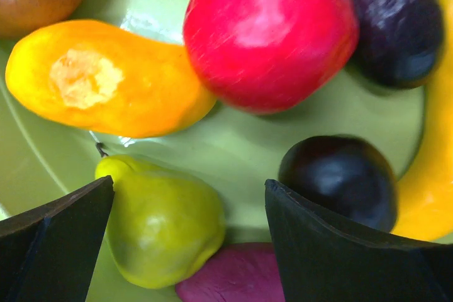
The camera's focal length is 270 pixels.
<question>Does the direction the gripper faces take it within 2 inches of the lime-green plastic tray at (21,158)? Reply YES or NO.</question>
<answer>NO</answer>
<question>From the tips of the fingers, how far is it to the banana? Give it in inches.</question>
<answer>Around 5.3 inches</answer>
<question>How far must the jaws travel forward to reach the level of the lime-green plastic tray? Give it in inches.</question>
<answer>Around 0.6 inches</answer>
